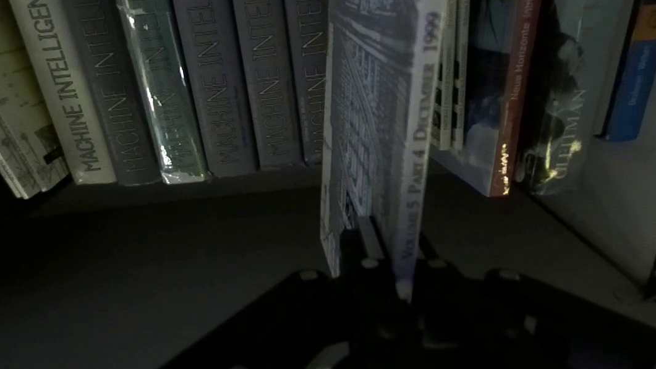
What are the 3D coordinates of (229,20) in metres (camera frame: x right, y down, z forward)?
(-0.076, -0.126, 0.321)

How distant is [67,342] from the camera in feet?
1.095

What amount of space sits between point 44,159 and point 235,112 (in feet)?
0.546

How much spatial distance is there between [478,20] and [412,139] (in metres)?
0.271

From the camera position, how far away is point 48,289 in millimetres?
399

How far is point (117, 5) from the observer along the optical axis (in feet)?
1.016

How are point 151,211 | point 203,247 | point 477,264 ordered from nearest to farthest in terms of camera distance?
point 477,264 → point 203,247 → point 151,211

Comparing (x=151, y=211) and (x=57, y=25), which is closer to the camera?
(x=57, y=25)

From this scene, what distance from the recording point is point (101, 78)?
1.077ft

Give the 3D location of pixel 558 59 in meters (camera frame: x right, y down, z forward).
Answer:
(0.156, -0.086, 0.302)

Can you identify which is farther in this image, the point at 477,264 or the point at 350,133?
the point at 477,264

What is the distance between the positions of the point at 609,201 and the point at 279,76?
0.314m

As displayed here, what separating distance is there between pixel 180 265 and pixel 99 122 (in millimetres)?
161

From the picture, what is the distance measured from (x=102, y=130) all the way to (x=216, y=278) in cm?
16.9

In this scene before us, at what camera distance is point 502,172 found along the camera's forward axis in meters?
0.351

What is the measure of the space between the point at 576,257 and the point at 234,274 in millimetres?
322

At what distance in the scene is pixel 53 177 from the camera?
0.349m

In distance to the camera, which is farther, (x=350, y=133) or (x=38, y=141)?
(x=38, y=141)

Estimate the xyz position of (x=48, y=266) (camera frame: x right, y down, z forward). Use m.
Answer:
(-0.301, 0.089, 0.435)

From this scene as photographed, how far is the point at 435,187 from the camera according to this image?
0.545 metres

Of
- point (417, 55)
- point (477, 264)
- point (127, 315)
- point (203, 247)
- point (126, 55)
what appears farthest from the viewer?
point (203, 247)

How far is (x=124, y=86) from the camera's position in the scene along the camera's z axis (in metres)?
0.334

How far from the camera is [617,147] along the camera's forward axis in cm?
38.5
